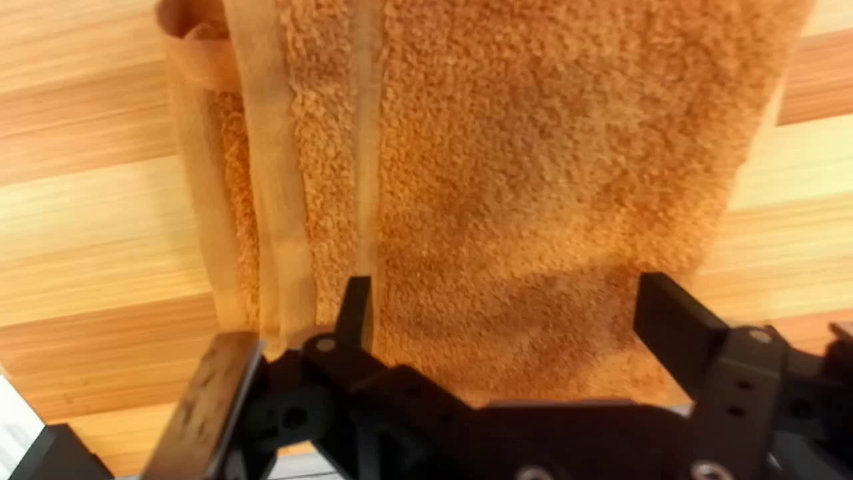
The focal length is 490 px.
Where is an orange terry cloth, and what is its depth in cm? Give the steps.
Location: (478, 151)
Edges: (193, 201), (725, 201)
Span in the image = 725 - 193 = 532 px
Real span ≈ 18.1 cm
Depth = focal length × real span / span in the image = 490 × 18.1 / 532 = 16.7 cm
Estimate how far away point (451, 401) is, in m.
0.09
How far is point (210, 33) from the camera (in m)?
0.14
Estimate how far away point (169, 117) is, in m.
0.16
